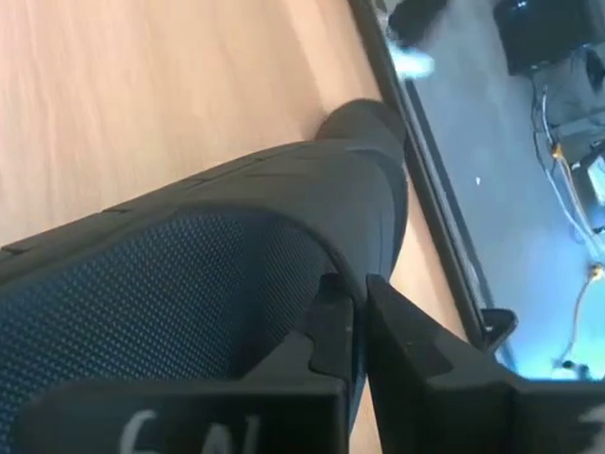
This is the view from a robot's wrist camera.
<question>What's the z-distance of the spot at (421,228) from the camera in cm? Return JSON.</question>
<answer>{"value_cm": 52}</answer>
<question>How far is the spot at (421,228) away from the spot at (503,145) in cm? Return JSON.</question>
<answer>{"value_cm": 223}</answer>
<question>Could you estimate how far the spot at (492,76) is from the camera in cm? Return JSON.</question>
<answer>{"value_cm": 247}</answer>
<question>The spot at (540,343) — depth in cm? Return JSON.</question>
<answer>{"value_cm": 230}</answer>
<question>Depth to the spot at (485,169), please. (Unit: cm) Return JSON.</question>
<answer>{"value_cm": 226}</answer>
<question>Given the spot at (419,46) and the spot at (503,145), return the one farther from the camera. Return JSON.</question>
<answer>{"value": "spot at (503,145)"}</answer>
